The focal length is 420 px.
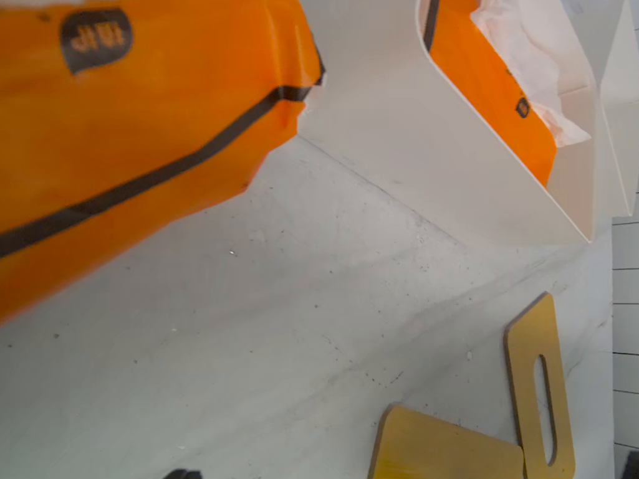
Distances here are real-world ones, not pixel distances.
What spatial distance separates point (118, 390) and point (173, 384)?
0.019 meters

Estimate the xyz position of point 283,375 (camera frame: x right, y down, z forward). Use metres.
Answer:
(-0.015, 0.062, 0.208)

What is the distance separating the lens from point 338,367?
0.232 metres

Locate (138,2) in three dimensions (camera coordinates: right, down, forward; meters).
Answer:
(-0.039, -0.049, 0.101)

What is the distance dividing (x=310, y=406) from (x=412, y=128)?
0.139m

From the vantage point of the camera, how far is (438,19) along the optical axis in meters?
0.173

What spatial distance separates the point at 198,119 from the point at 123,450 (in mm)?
116

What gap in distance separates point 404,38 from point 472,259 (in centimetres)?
22.8

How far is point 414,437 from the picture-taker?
10.57 inches

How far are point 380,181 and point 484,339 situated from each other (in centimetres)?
17.8

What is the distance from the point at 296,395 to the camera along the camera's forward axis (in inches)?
8.33

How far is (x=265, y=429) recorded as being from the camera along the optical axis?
0.654 ft

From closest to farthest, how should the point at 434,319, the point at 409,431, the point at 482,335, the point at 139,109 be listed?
1. the point at 139,109
2. the point at 409,431
3. the point at 434,319
4. the point at 482,335

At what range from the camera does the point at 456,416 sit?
305mm

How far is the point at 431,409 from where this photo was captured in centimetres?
28.6

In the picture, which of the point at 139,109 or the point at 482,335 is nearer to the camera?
the point at 139,109

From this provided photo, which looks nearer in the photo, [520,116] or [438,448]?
[520,116]

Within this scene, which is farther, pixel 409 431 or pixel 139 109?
pixel 409 431

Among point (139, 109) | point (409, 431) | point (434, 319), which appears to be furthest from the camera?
point (434, 319)

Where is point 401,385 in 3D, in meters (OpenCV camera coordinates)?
(0.055, 0.089, 0.266)

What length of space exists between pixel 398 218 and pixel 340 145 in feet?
0.248

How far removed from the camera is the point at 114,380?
0.162m

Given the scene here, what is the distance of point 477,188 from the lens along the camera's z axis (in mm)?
226
